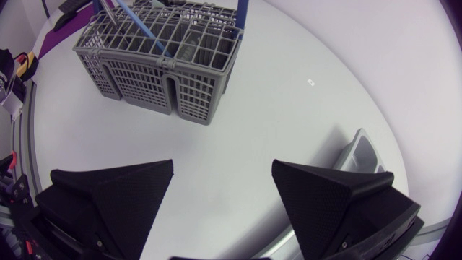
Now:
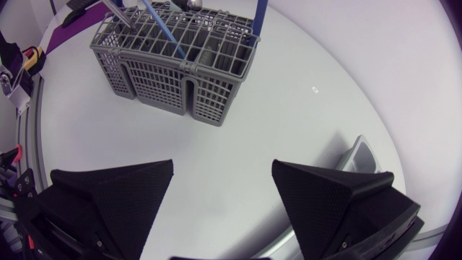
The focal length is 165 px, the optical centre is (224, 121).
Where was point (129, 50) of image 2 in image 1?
[108, 50]
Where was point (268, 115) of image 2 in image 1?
[261, 110]
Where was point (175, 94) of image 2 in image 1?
[158, 92]
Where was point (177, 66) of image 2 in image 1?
[155, 63]
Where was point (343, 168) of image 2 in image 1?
[344, 164]
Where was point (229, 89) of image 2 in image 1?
[212, 84]
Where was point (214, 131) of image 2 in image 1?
[203, 130]
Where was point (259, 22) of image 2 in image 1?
[243, 14]
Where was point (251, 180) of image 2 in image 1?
[245, 181]
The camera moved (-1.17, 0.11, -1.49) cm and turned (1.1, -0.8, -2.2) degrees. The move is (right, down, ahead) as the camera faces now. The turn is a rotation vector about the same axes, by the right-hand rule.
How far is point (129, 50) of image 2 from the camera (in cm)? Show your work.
Same point in image 1: (108, 50)
Lens distortion: too large to triangulate
Estimated depth: about 15.9 cm
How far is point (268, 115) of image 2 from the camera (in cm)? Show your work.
Same point in image 1: (261, 110)
Lens distortion: small
Without the rotation = (261, 110) rotated by (-1.1, 0.8, 2.2) degrees = (264, 115)
Parallax in x = 264 - 268 = -4 px, too small to triangulate
Estimated depth: about 29.7 cm
